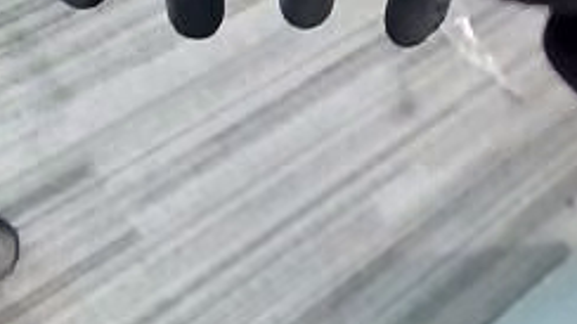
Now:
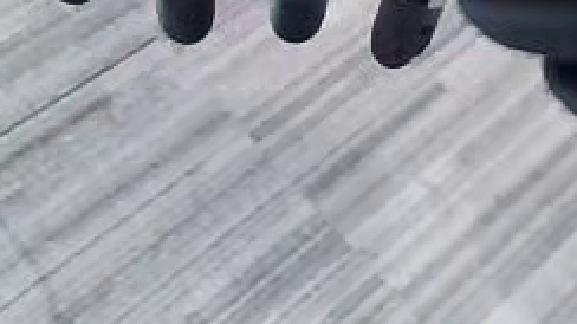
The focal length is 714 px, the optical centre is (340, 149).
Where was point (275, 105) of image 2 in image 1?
out of view
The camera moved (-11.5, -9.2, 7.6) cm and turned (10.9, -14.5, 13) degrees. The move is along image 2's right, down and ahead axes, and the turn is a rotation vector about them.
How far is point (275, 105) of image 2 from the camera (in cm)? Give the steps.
In image 1: out of view, so can't triangulate
Depth by eye ≈ 63.6 cm
